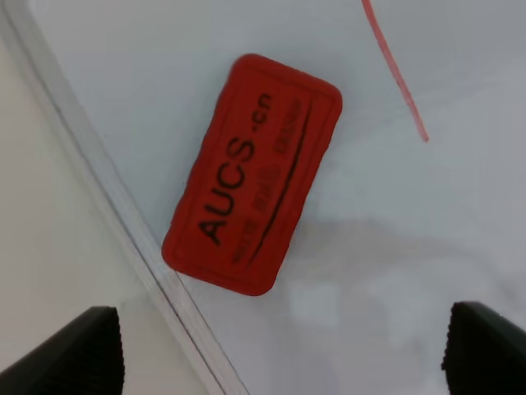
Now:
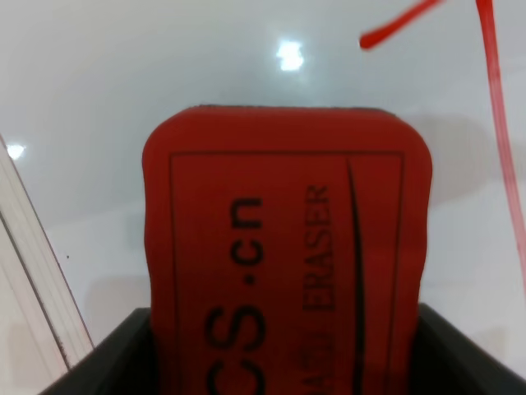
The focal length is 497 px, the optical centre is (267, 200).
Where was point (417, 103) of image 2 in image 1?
[323, 14]
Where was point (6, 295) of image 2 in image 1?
[86, 182]
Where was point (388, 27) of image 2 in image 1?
out of view
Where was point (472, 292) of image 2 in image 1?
[384, 131]
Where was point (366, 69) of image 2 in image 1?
out of view
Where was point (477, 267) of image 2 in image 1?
[383, 113]
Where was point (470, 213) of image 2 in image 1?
[371, 78]
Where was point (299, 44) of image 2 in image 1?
out of view
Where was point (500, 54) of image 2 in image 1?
out of view
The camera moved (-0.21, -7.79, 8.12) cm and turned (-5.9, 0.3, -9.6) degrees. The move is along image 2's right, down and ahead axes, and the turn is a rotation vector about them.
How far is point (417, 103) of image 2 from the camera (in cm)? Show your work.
Same point in image 1: (323, 14)
Lens distortion: small
With the camera's turn undone = (323, 14) rotated by (5.9, -0.3, 9.6) degrees = (359, -34)
Shift in y = -34 − 103 = -137 px
Pixels from centre = -34 − 200 = -234 px
Depth = (focal length × move down − pixels from centre × move ahead) ÷ shift = (497 × (-7.79) − (-234) × 8.12) ÷ (-137) = (-3871.63 − (-1900.08)) ÷ (-137) = -1971.55 ÷ (-137) = 14.4 cm
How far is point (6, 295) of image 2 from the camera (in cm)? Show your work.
Same point in image 1: (86, 182)
Lens distortion: small
With the camera's turn undone = (86, 182) rotated by (5.9, -0.3, 9.6) degrees = (91, 100)
Shift in y = 100 − 295 = -195 px
Pixels from centre = 100 − 200 = -100 px
Depth = (focal length × move down − pixels from centre × move ahead) ÷ shift = (497 × (-7.79) − (-100) × 8.12) ÷ (-195) = (-3871.63 − (-812)) ÷ (-195) = -3059.63 ÷ (-195) = 15.7 cm
